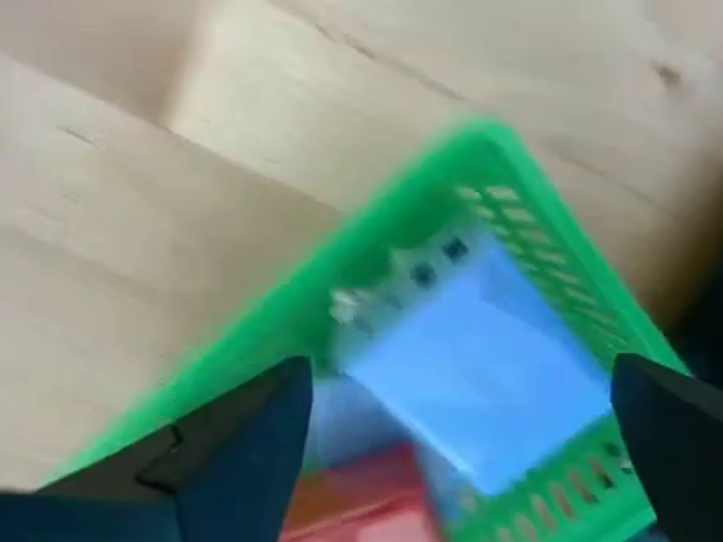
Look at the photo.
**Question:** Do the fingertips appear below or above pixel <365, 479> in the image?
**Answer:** above

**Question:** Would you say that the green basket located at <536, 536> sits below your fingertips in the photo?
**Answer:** yes

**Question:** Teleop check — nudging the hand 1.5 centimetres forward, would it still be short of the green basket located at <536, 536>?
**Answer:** yes

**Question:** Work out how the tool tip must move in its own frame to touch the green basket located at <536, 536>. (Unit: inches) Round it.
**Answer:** right 1, down 3, forward 1

